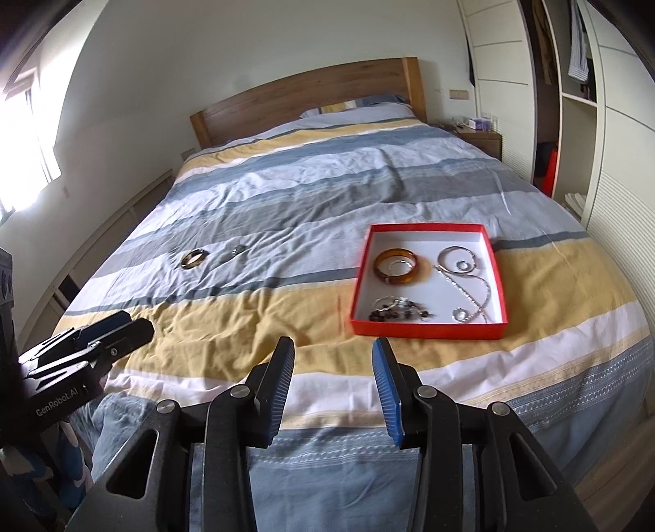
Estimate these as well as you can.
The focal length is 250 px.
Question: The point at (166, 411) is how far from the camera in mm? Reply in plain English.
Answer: I'd estimate 62 millimetres.

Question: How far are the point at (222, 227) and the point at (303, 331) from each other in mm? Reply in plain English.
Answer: 474 millimetres or so.

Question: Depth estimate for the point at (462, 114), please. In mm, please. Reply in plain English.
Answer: Its depth is about 1551 millimetres.

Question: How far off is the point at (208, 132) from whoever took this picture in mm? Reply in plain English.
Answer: Looks like 1674 millimetres.

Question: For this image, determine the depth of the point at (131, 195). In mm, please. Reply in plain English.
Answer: 1448 millimetres, roughly.

